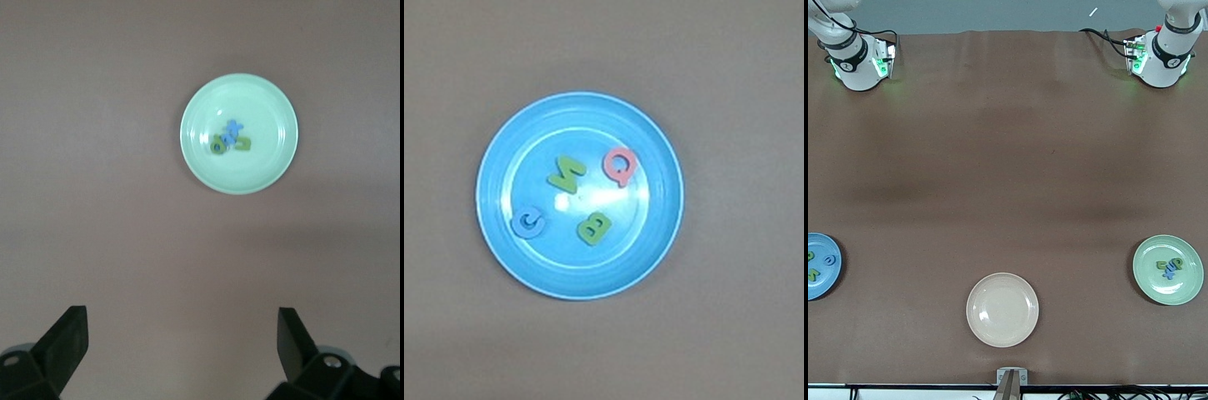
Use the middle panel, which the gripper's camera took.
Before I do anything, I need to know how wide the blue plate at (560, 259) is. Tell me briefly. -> Roughly 19.8 centimetres.
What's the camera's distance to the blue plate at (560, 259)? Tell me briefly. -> Looks like 60.8 centimetres.
